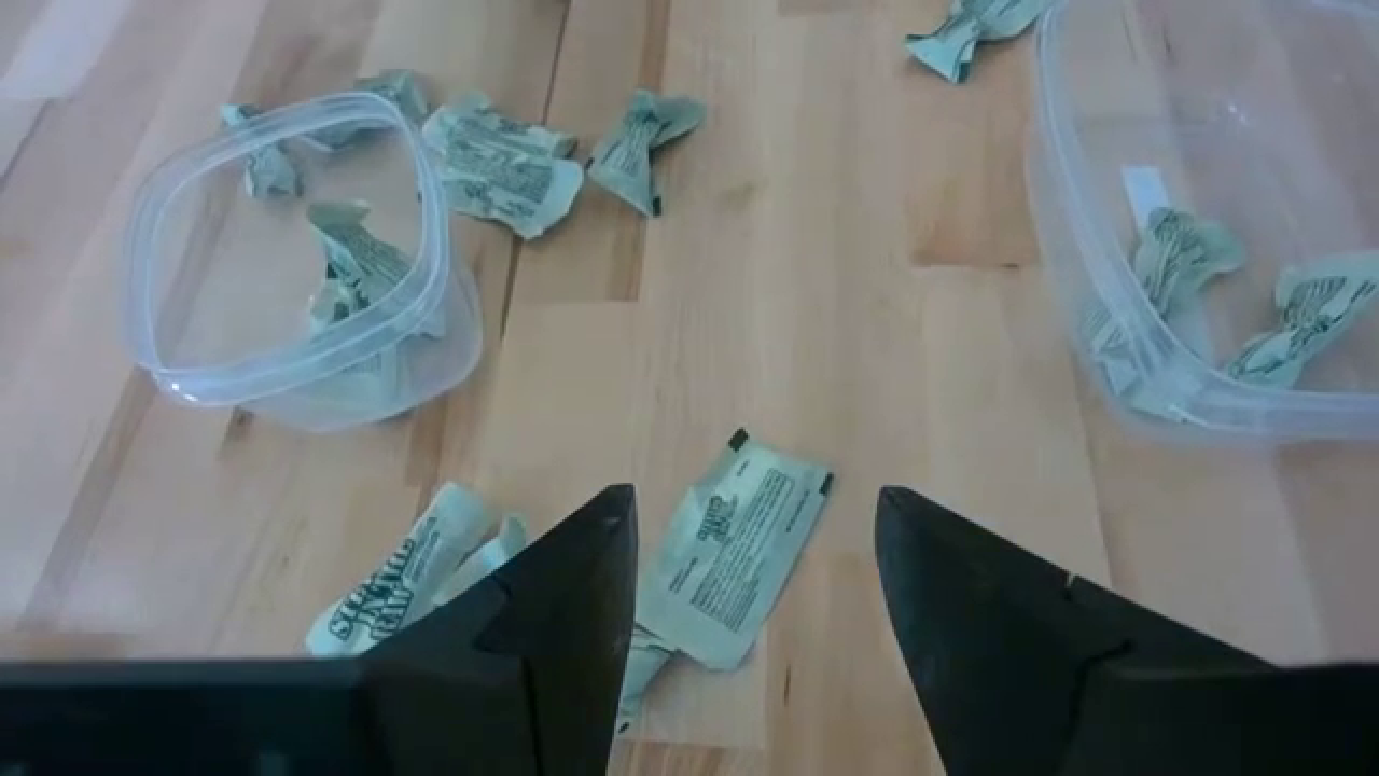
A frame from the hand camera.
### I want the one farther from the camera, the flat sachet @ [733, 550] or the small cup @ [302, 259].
The small cup

